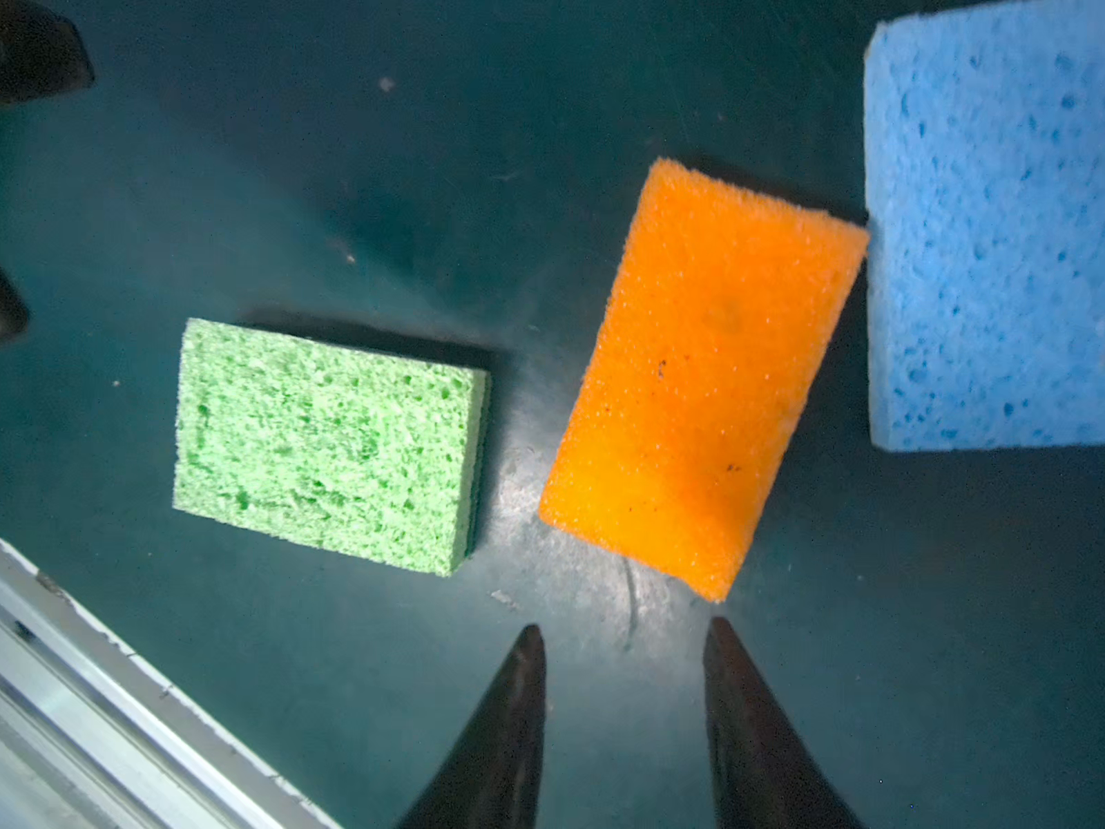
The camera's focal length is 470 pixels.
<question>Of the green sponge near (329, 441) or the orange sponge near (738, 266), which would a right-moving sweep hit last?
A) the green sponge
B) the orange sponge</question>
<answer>B</answer>
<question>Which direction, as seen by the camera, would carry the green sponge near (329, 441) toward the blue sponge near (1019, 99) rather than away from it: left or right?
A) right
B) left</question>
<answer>A</answer>
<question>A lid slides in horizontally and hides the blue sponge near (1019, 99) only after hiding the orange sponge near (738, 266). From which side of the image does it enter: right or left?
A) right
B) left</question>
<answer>B</answer>
